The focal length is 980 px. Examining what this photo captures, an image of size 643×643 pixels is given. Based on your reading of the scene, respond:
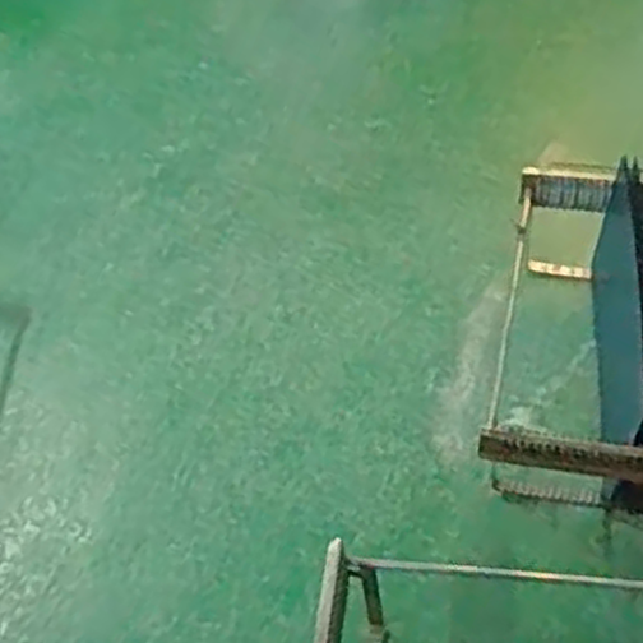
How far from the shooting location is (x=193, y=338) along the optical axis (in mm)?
2106

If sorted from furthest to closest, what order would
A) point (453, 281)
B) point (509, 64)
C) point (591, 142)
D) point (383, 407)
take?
1. point (509, 64)
2. point (591, 142)
3. point (453, 281)
4. point (383, 407)

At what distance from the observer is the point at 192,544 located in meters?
1.79

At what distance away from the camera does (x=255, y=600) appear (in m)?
1.69

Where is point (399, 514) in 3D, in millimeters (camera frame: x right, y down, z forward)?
(145, 357, 1785)

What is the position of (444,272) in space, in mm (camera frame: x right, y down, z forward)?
(273, -108, 2170)

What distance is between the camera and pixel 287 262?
2245 mm

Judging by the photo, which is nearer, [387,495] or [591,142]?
[387,495]

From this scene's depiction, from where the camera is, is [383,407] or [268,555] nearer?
[268,555]

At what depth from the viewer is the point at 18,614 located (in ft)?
5.75

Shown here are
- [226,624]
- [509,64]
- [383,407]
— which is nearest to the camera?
[226,624]

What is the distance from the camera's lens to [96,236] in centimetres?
238.1

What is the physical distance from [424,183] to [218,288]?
1.879ft

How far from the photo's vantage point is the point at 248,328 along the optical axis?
6.930 ft

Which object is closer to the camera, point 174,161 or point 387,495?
point 387,495

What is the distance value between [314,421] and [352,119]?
0.96 m

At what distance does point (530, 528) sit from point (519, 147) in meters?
1.06

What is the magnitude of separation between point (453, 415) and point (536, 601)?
17.44 inches

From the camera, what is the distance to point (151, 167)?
2.53 metres

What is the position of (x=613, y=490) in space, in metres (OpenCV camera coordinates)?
(0.527, 0.305, 1.732)

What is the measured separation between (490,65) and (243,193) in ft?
2.71

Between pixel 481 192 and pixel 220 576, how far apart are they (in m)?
1.10

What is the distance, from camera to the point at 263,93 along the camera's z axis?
106.56 inches
